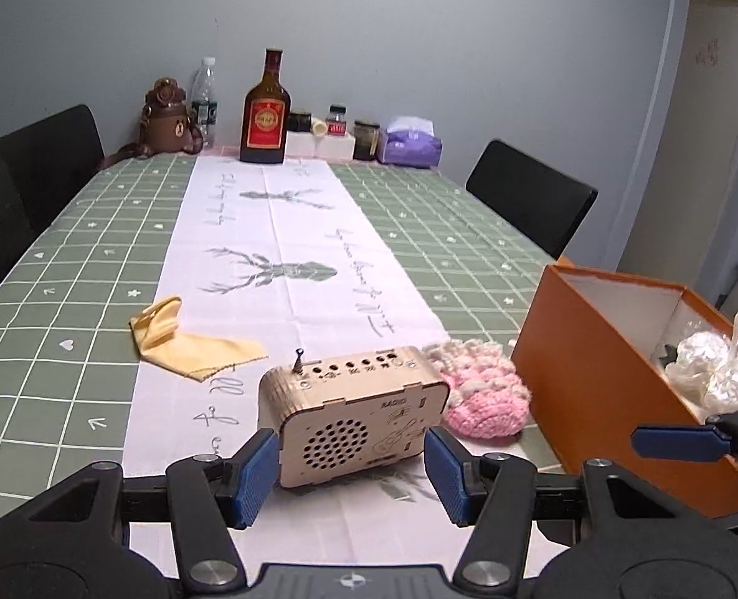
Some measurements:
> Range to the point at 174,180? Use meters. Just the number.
0.777
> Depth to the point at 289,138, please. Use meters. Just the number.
1.026
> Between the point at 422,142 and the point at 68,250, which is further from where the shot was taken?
point at 422,142
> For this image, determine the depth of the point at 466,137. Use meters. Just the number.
1.231
